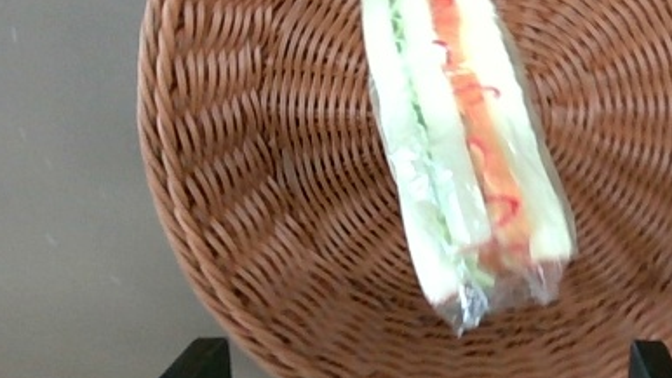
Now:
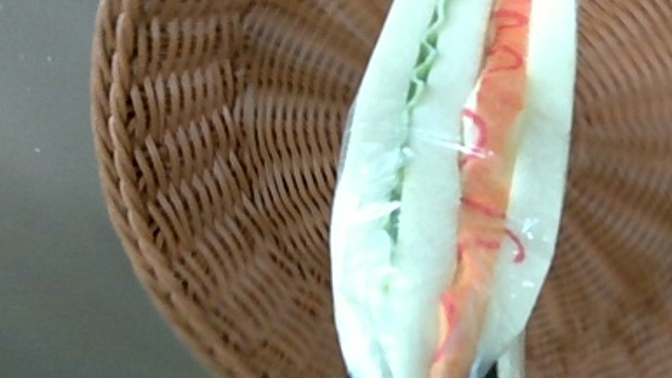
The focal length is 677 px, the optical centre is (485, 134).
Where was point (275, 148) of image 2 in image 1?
[323, 196]
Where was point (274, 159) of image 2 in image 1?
[326, 207]
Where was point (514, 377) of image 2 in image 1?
moved
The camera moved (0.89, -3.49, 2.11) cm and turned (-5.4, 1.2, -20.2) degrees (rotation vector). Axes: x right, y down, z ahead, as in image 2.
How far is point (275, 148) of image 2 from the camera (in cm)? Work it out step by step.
Match in image 1: (323, 196)
Lens distortion: small
Corrected for the turn = (323, 196) rotated by (5.4, -1.2, 20.2) degrees = (308, 71)
Parallax in y = 71 - 148 = -77 px
Pixels from centre = 71 - 134 = -63 px
Depth = (focal length * move down - pixels from centre * move ahead) / parallax = (677 * (-3.49) - (-63) * 2.11) / (-77) = (-2362.73 - (-132.93)) / (-77) = -2229.8 / (-77) = 29.0 cm
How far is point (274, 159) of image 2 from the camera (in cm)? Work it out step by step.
Match in image 1: (326, 207)
Lens distortion: small
Corrected for the turn = (326, 207) rotated by (5.4, -1.2, 20.2) degrees = (307, 82)
Parallax in y = 82 - 159 = -77 px
Pixels from centre = 82 - 134 = -52 px
Depth = (focal length * move down - pixels from centre * move ahead) / parallax = (677 * (-3.49) - (-52) * 2.11) / (-77) = (-2362.73 - (-109.72)) / (-77) = -2253.01 / (-77) = 29.3 cm
